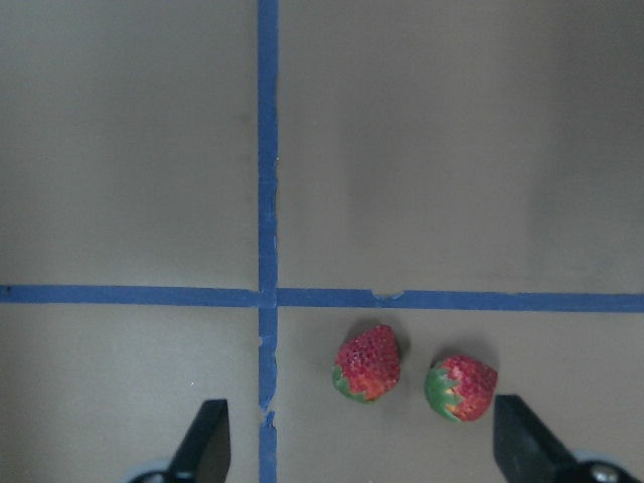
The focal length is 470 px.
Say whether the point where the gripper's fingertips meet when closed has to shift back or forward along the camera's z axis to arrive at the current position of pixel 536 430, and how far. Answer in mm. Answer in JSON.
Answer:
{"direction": "back", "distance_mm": 38}

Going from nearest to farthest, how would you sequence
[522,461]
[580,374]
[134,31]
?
[522,461], [134,31], [580,374]

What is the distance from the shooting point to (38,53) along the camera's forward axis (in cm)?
22.5

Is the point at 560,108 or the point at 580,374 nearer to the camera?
the point at 560,108

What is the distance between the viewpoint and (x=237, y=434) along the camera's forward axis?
25.4 centimetres

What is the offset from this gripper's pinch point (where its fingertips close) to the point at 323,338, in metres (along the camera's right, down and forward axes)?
(-0.012, -0.008, 0.085)

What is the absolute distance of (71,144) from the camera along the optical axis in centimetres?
23.1

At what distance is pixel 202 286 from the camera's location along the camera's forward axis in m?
0.242

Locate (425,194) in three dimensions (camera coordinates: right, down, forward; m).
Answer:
(0.051, -0.024, 0.232)

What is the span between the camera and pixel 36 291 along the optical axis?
24.3cm

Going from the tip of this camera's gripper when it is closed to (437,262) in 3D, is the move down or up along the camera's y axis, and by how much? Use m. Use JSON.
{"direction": "up", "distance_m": 0.048}

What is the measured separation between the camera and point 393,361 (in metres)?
0.226

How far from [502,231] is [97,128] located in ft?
0.682

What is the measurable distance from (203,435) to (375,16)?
0.633ft

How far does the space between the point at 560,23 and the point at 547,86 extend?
2.9cm

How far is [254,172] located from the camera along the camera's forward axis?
23.2 cm

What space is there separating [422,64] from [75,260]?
199 millimetres

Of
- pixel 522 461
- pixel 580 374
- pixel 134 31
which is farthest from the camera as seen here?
pixel 580 374

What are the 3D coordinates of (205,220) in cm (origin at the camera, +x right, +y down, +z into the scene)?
(-5.9, -1.1, 23.6)

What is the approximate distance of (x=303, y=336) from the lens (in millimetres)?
245

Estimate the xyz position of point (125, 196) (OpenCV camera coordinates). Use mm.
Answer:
(-100, -23, 235)

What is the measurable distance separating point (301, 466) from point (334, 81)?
0.204 metres

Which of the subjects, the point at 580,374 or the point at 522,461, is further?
the point at 580,374

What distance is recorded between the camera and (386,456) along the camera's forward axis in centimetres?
25.5

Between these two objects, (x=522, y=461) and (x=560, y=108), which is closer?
(x=522, y=461)

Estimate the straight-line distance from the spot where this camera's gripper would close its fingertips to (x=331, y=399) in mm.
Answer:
94

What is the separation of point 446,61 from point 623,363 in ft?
0.593
